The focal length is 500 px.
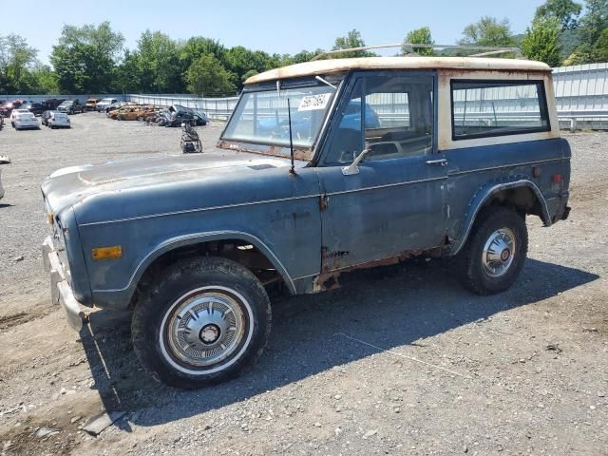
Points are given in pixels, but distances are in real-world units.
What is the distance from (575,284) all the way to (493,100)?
6.87 ft

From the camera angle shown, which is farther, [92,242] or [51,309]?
[51,309]

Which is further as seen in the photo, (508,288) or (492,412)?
(508,288)

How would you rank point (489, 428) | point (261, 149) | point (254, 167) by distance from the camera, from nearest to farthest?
point (489, 428) < point (254, 167) < point (261, 149)

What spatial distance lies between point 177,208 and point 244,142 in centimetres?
168

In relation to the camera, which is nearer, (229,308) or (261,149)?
(229,308)

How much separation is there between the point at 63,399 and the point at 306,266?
6.21 feet

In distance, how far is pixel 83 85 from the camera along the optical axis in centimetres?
7675

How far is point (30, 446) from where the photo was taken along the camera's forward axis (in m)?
2.91

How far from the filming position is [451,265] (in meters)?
4.92

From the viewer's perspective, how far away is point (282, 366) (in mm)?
3689

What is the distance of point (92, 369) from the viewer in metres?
3.70

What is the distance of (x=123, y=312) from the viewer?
449 centimetres

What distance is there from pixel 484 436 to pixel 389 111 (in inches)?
107

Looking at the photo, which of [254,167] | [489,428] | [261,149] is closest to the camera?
[489,428]

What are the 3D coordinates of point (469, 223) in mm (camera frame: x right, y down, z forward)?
(1478, -38, 4418)

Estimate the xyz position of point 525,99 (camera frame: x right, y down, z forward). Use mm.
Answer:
(2206, -1280, 4926)

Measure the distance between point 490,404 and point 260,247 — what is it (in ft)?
5.94

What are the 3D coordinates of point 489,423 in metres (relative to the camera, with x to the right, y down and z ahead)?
(1.12, 1.18, 3.00)

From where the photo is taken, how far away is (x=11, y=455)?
2.83 m

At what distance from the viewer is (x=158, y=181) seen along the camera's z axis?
3291 mm

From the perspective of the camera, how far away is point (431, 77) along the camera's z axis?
4.18 meters

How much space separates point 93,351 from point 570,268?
4975 millimetres
